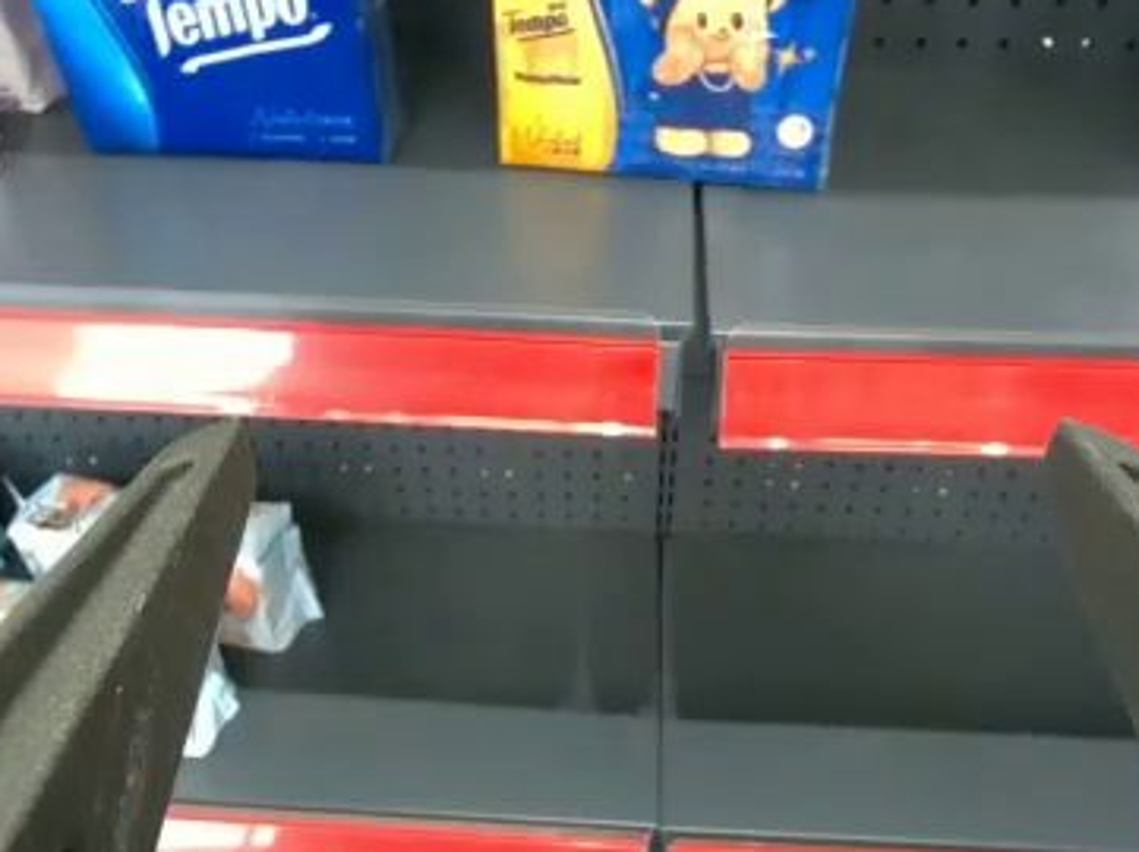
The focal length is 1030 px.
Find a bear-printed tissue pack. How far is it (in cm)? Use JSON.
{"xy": [673, 11], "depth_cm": 45.3}
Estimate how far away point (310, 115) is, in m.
0.511
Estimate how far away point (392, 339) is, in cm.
41.5
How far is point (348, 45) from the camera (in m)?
0.484
